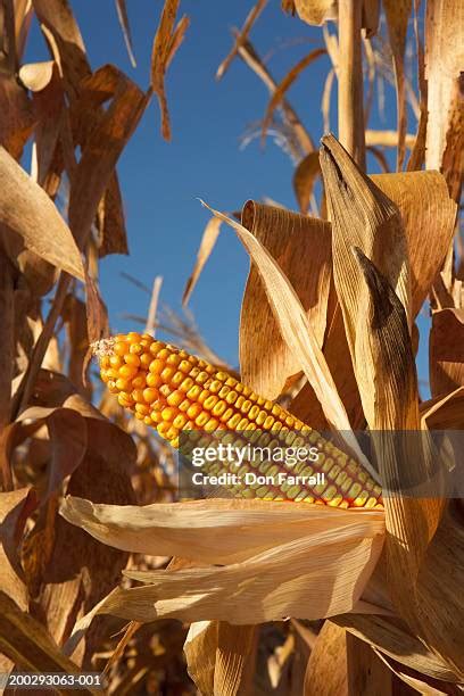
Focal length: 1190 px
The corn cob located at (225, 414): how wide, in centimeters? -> 4.9cm
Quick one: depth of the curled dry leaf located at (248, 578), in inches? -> 22.8in
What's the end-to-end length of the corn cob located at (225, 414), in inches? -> 6.9in
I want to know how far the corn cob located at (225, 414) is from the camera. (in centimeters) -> 63.3cm
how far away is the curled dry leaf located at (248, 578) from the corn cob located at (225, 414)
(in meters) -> 0.094m
